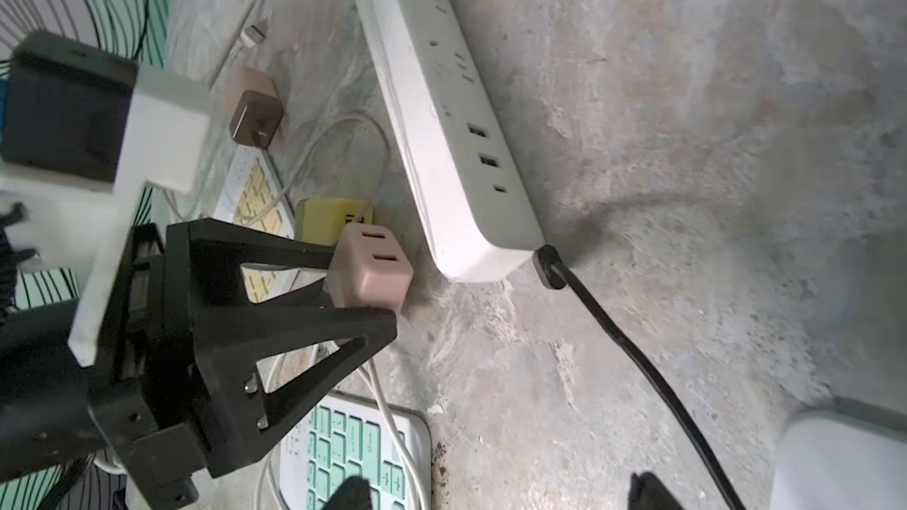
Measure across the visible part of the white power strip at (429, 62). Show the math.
Real size ~ 4.5 cm
Edges: (378, 82), (468, 47)
Size in the image = sqrt((468 - 378)**2 + (82 - 47)**2) = 97 px
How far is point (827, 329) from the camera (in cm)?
12.4
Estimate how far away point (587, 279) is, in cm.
17.1
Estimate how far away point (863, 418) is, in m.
0.118
